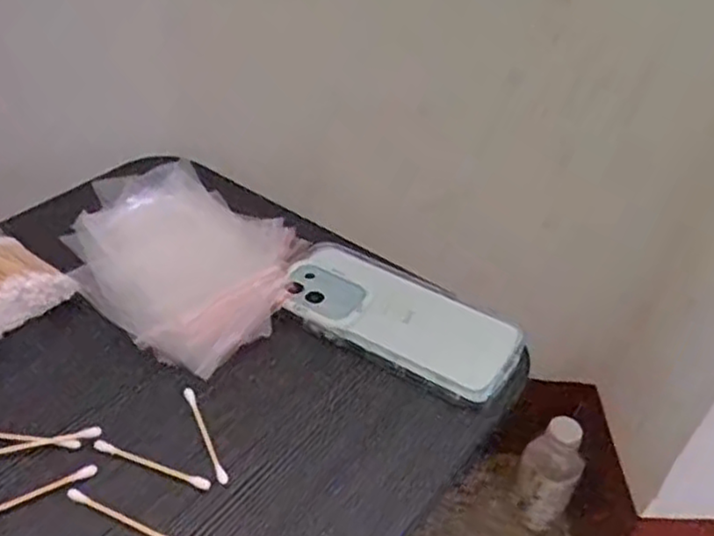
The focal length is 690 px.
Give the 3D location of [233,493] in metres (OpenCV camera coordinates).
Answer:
(-0.076, 0.139, 0.428)

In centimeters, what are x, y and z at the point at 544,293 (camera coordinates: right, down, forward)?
(21.0, 2.9, 77.5)

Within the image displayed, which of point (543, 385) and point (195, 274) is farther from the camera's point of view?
point (543, 385)

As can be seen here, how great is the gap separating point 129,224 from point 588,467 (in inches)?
24.36

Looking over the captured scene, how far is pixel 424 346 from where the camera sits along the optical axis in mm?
444

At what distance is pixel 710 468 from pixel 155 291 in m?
0.575

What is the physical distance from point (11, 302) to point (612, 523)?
0.715m

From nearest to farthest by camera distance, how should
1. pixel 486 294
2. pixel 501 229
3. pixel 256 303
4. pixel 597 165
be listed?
pixel 256 303, pixel 597 165, pixel 501 229, pixel 486 294

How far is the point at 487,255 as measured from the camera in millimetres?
775

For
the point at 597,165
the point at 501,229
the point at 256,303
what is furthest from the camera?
the point at 501,229

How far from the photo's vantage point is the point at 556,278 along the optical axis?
0.752 m

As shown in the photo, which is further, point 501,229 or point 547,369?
point 547,369

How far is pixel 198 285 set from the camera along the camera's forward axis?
461 millimetres

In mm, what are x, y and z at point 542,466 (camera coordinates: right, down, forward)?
(220, 235, 826)

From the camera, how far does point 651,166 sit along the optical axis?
61.9 cm

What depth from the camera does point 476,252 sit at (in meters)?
0.780

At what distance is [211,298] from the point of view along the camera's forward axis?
0.453 meters

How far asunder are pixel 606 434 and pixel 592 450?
27 millimetres

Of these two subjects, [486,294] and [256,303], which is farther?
[486,294]

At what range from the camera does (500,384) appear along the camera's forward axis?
42.9 centimetres

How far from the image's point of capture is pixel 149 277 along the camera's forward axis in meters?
0.459

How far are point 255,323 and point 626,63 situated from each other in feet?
1.137

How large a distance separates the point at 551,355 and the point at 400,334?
0.429 m
